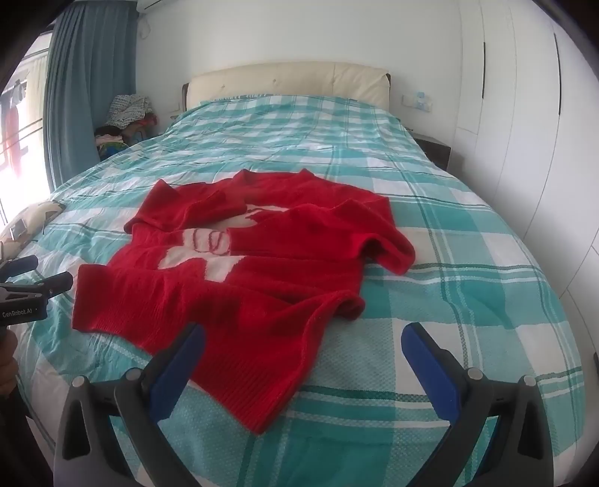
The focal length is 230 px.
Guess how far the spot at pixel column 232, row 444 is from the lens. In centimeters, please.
11.6 centimeters
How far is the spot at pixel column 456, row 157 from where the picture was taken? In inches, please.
58.7 inches
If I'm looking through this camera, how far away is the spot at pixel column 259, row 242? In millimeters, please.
280 millimeters
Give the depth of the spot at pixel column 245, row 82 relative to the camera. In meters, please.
1.345 meters
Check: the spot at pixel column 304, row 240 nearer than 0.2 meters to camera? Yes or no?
No
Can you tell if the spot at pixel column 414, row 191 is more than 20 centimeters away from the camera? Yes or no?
Yes
